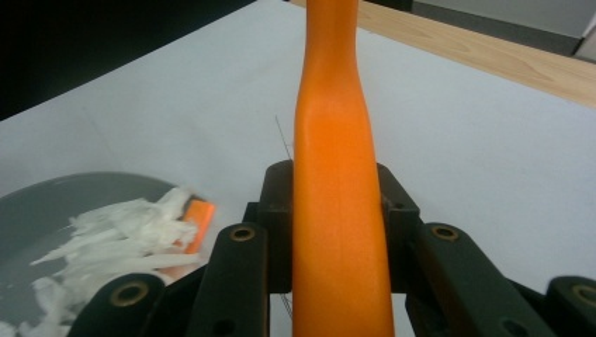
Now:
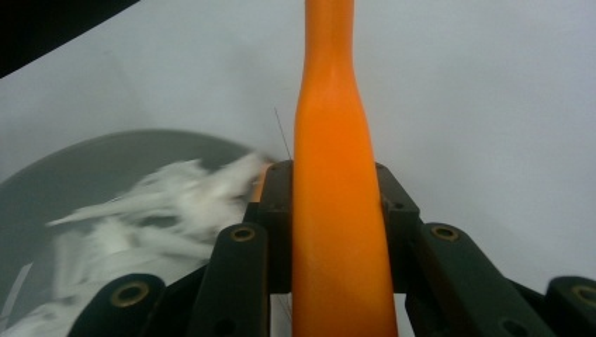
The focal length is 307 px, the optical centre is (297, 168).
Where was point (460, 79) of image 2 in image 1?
hidden
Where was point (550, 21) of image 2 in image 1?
[392, 94]
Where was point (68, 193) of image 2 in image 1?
[37, 217]
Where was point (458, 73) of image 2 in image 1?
hidden
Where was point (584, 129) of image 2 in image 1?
[402, 159]
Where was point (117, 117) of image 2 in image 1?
[84, 159]
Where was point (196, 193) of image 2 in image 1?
[143, 211]
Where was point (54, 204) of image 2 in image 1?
[23, 226]
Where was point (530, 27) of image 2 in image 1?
[381, 97]
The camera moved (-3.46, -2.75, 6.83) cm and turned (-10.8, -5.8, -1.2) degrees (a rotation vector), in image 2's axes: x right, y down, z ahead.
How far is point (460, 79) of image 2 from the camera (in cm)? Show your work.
Match in image 1: hidden, so can't triangulate
Depth: about 17.1 cm
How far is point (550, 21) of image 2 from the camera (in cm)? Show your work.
Match in image 1: (392, 94)
Lens distortion: small
Without the rotation = (392, 94) rotated by (10.8, 5.8, 1.2) degrees = (438, 27)
Disparity in x = 438 - 550 = -112 px
Pixels from centre = 438 - 297 = 141 px
Depth = (focal length * move right - pixels from centre * move ahead) / disparity = (307 * (-3.46) - 141 * 6.83) / (-112) = (-1062.22 - 963.03) / (-112) = -2025.25 / (-112) = 18.1 cm
